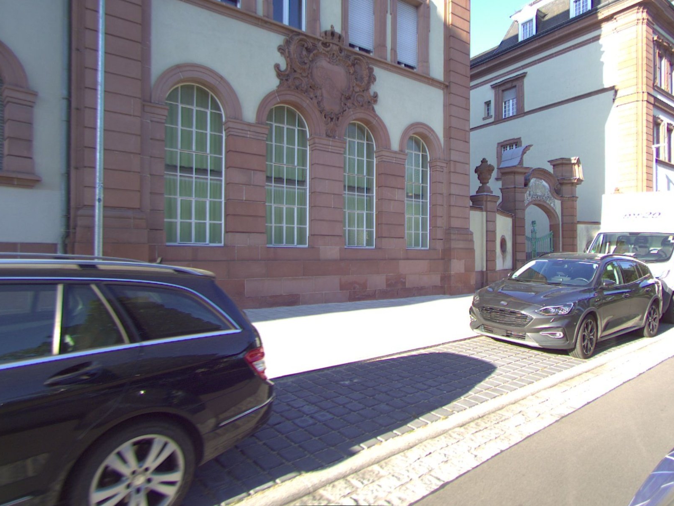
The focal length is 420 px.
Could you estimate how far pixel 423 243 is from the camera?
555 inches

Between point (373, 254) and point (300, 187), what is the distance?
273 cm

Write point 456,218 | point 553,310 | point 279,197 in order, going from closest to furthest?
point 553,310 < point 279,197 < point 456,218

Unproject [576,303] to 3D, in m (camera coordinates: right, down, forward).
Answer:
(3.46, 0.70, 6.00)

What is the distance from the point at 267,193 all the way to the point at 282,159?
1.00 meters

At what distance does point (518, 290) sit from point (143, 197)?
286 inches

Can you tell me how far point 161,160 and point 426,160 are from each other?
334 inches

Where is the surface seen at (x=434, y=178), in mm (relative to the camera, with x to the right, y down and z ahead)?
(3195, -2347, 13565)

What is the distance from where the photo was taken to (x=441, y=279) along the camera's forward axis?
13.5m

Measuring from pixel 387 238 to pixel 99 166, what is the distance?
7478mm

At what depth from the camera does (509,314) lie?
623 cm

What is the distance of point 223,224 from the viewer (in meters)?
9.87

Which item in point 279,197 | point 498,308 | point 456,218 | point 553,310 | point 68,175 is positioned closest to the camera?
point 553,310

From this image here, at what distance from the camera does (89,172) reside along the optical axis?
7914mm

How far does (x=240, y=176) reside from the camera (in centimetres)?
975

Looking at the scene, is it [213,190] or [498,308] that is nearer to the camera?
[498,308]

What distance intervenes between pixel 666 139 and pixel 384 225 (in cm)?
2257

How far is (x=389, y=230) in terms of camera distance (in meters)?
12.3

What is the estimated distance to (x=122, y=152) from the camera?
27.0 feet

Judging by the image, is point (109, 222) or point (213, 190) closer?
point (109, 222)

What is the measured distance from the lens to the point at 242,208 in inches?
384

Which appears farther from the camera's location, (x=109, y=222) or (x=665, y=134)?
(x=665, y=134)

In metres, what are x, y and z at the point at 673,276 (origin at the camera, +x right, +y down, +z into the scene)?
(7.36, 0.50, 9.04)
